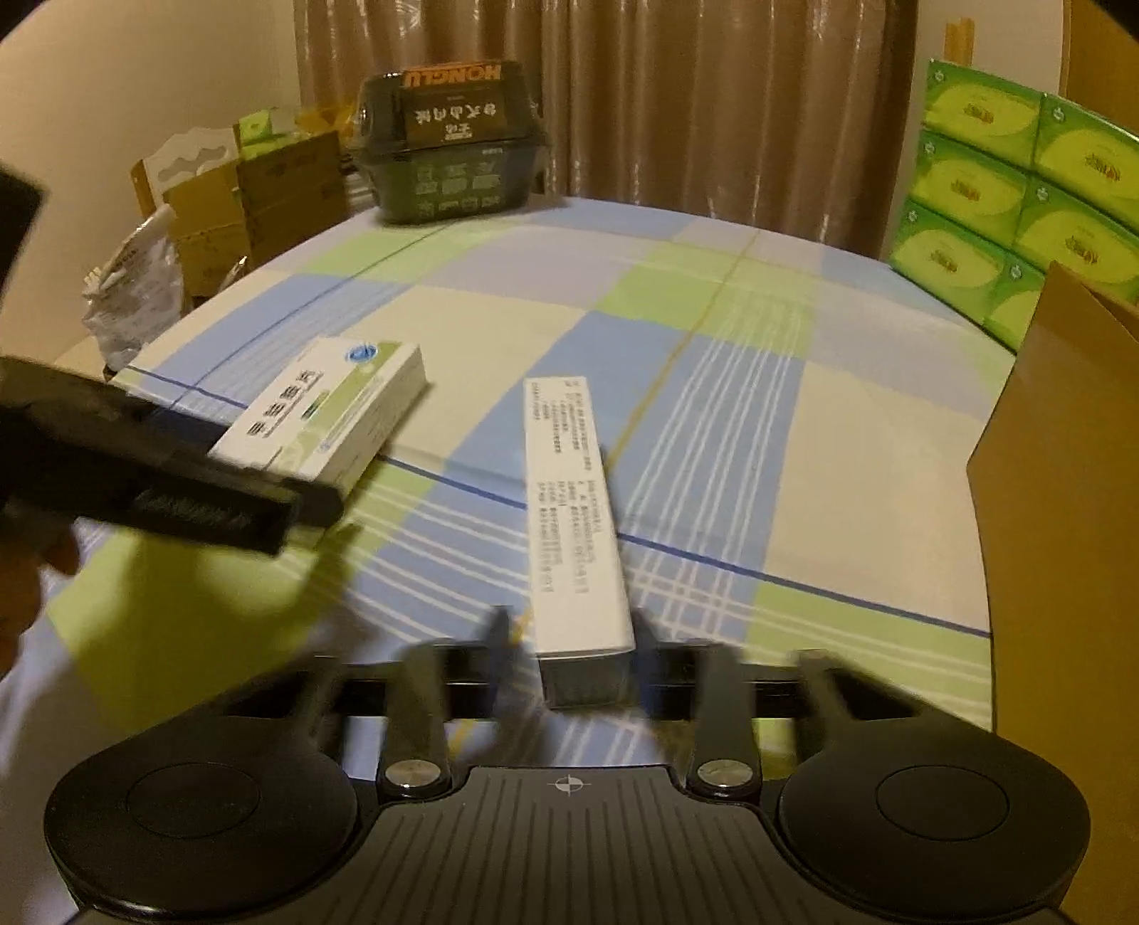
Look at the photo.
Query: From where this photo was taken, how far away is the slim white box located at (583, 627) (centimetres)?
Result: about 12.0 centimetres
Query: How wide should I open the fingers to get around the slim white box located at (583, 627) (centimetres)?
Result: about 2.2 centimetres
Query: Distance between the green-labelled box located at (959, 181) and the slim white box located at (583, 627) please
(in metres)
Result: about 0.507 metres
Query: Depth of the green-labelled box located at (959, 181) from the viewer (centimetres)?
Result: about 31.7 centimetres
